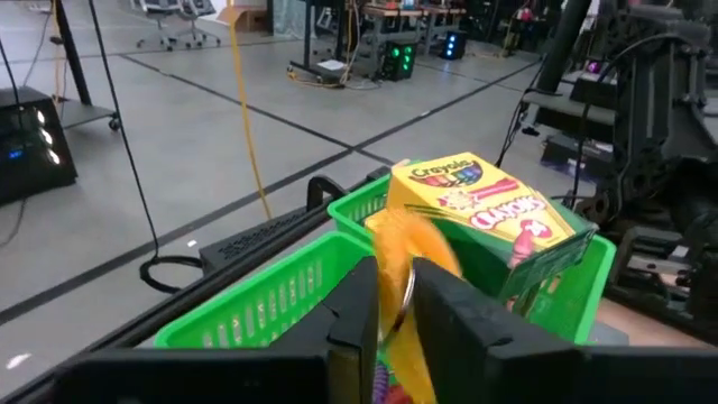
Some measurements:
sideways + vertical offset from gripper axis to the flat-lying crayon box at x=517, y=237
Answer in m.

Move the gripper 0.068 metres to the right and 0.021 metres down.

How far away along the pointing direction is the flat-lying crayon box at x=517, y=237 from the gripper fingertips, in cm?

About 6.9 centimetres.

